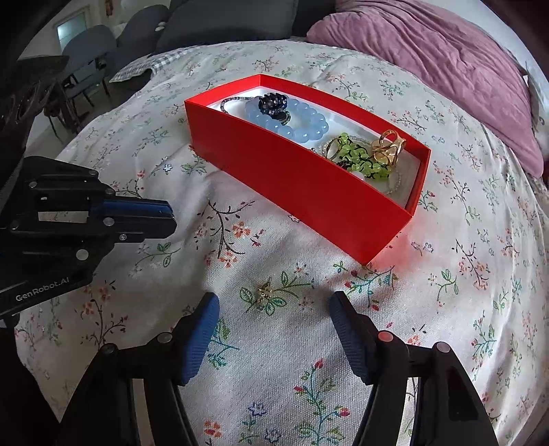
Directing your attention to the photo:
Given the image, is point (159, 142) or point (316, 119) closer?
point (316, 119)

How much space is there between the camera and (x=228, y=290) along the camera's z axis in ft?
0.395

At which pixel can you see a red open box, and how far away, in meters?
[294,178], 0.119 meters

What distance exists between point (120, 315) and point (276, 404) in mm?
112

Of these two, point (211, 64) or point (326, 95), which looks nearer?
point (326, 95)

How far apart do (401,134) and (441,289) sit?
0.120 meters

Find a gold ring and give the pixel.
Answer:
(389, 146)

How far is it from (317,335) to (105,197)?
0.153 m

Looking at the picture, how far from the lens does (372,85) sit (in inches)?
9.33

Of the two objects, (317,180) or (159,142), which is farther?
(159,142)

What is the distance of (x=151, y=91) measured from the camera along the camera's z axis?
12.41 inches

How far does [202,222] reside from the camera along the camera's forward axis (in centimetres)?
14.1

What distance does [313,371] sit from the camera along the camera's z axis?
100 mm

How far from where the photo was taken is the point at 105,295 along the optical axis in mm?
111

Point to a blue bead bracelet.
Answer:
(295, 114)

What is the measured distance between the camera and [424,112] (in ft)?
0.716

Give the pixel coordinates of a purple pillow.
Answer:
(439, 69)

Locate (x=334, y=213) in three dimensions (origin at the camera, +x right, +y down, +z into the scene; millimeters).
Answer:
(33, -16, 117)

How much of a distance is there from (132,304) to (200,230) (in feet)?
0.229

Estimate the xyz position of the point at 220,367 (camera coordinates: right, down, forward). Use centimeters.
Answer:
(-3.1, 7.0, 10.0)

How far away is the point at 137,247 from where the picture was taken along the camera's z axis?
5.21 inches
